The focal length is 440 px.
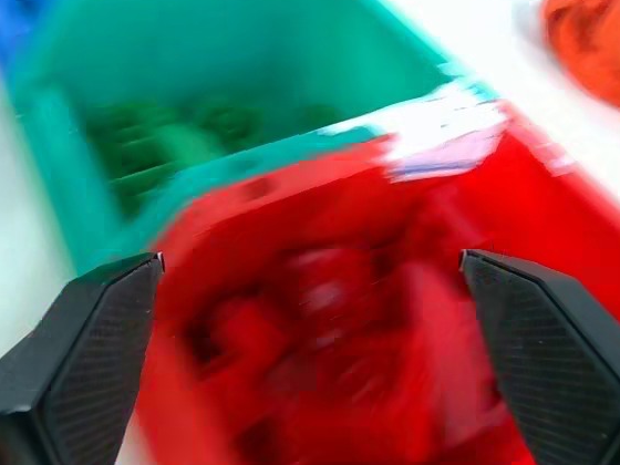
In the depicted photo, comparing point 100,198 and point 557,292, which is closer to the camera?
point 557,292

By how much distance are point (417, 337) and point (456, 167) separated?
71 mm

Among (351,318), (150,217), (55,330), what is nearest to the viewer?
(55,330)

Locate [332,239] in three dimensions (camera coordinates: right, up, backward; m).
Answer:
(0.008, -0.003, -0.166)

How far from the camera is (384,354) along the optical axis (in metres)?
0.151

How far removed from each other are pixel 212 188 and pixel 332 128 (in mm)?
50

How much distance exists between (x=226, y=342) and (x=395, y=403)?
58mm

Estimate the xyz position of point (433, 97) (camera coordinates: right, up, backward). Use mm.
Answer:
(47, 52, -170)

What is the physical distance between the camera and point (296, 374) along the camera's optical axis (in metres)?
0.143

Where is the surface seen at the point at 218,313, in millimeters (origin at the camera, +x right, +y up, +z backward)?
(-31, -27, -145)

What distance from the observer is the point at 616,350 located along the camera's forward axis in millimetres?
63

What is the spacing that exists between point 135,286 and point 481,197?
0.504 feet

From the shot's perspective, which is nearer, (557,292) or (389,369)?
(557,292)

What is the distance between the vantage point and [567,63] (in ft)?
1.310

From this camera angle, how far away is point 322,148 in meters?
0.142

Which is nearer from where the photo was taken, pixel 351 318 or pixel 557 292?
pixel 557 292

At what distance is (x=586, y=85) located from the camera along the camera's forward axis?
0.393 meters

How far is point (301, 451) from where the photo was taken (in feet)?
0.423

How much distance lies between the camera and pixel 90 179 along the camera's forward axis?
15.3 centimetres

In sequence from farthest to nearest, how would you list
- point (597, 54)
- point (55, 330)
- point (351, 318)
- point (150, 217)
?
point (597, 54)
point (351, 318)
point (150, 217)
point (55, 330)

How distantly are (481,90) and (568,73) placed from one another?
29.3 cm

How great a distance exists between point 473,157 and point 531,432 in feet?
0.414

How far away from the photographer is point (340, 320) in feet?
0.513
